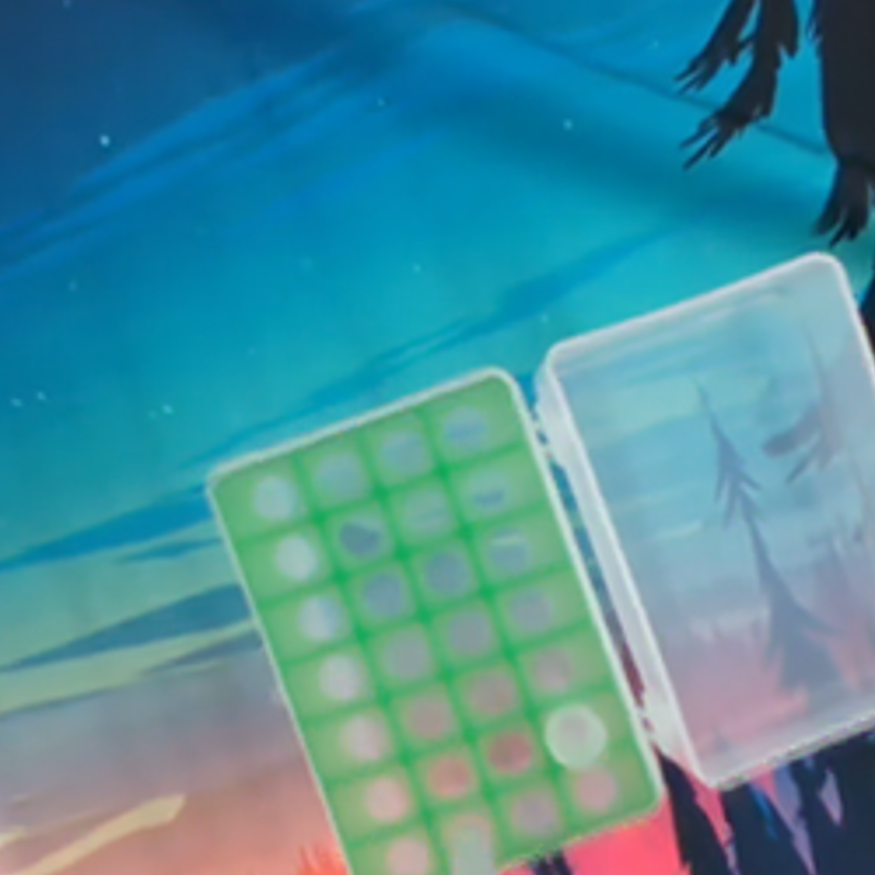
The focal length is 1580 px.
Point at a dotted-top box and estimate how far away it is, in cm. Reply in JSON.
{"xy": [393, 523], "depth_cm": 41.5}
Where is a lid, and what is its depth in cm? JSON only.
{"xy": [712, 407], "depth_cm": 54.8}
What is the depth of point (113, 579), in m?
0.547
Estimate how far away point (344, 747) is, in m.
0.416
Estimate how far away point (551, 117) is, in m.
0.545
